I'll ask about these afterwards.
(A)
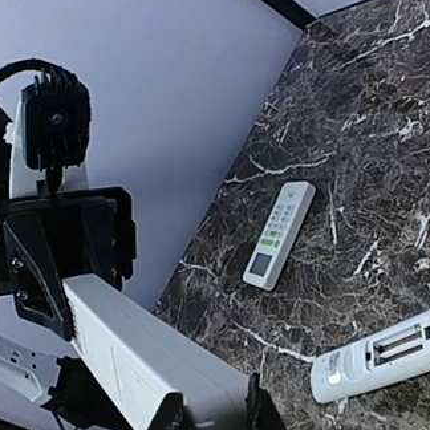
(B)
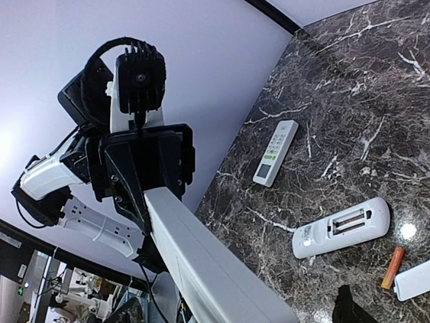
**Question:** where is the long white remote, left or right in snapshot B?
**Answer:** right

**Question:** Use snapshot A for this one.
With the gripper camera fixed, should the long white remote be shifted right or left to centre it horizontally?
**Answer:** left

